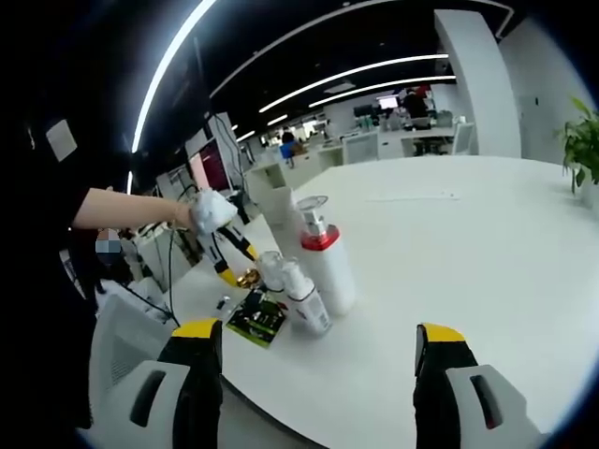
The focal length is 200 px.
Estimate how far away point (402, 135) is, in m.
2.225
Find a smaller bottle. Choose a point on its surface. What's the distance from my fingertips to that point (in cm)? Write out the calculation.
Where the fingertips would meet: pixel (326, 312), depth ~ 12.8 cm
Smaller bottle: pixel (309, 313), depth ~ 21.6 cm
Forward = object depth - fingertip depth = 21.6 - 12.8 = 8.8 cm
Right of the fingertips ~ -1.3 cm
Down from the fingertips ~ 4.0 cm
Straight-line distance = sqrt(forward**2 + right**2 + down**2) = sqrt(8.8**2 + (-1.3)**2 + 4.0**2) = 9.8 cm
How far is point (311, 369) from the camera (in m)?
0.198
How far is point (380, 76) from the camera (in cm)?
368.9
